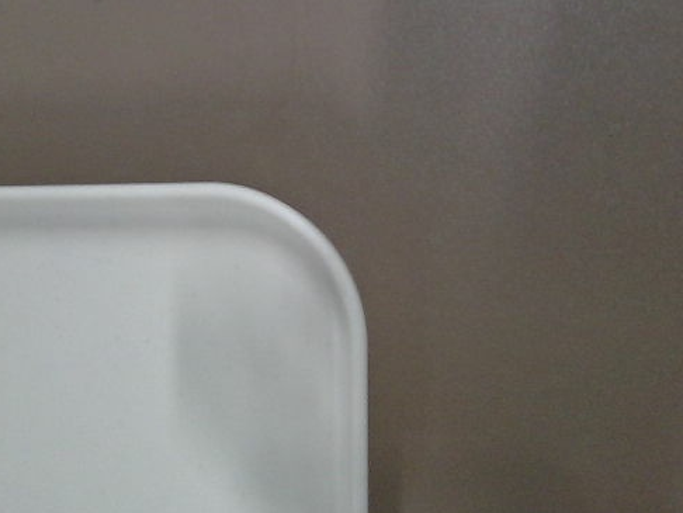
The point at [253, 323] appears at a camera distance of 0.19 m.
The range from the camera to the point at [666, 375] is 0.18 m.
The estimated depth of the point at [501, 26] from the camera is 0.19 m.
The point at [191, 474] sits 0.19 m from the camera.
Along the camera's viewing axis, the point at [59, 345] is 0.19 m out.
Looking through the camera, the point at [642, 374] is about 0.18 m away.
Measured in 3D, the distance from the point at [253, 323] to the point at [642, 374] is 0.11 m.
